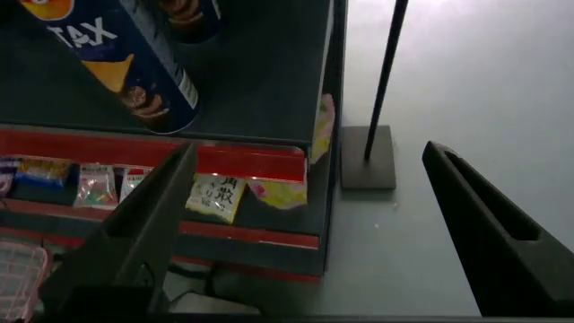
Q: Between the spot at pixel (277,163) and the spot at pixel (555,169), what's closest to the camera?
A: The closer one is the spot at pixel (277,163).
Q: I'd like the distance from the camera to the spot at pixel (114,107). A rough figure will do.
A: Around 331 mm.
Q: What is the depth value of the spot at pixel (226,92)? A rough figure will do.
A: Somewhere near 315 mm.
